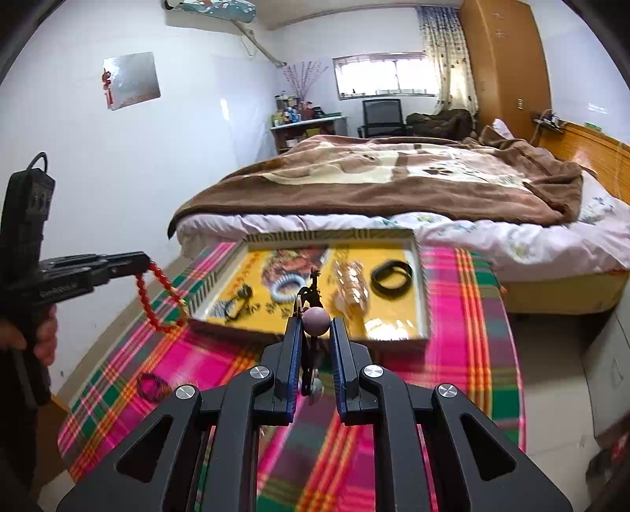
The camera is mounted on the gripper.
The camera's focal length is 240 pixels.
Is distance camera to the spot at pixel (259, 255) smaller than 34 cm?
no

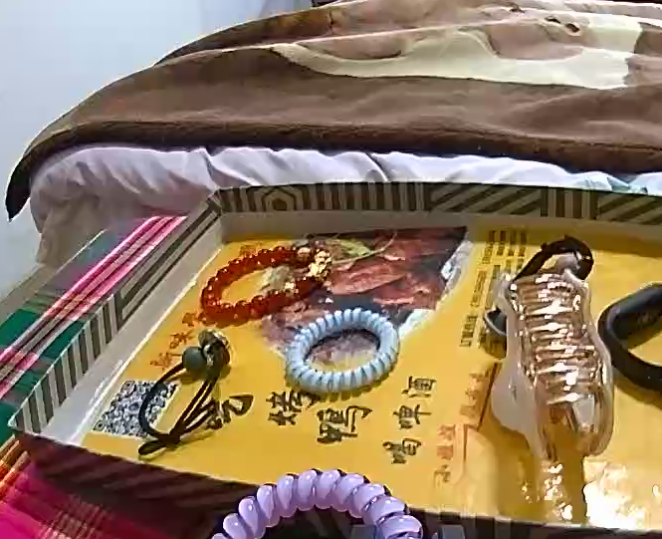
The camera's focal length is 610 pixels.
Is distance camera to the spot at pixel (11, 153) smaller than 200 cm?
yes

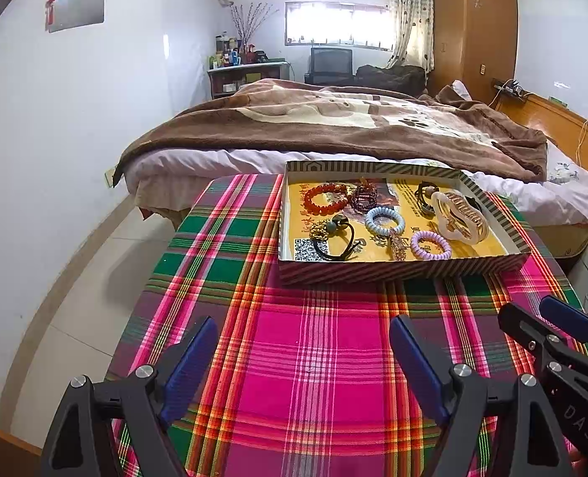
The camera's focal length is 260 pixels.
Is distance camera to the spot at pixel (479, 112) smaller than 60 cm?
no

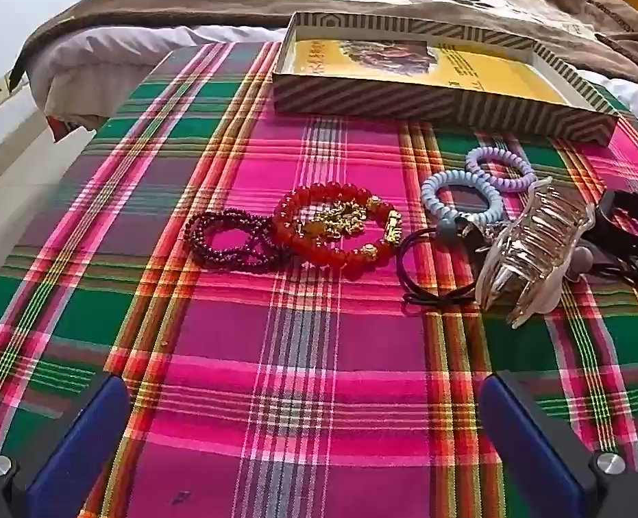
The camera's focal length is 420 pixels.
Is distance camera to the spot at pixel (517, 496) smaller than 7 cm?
no

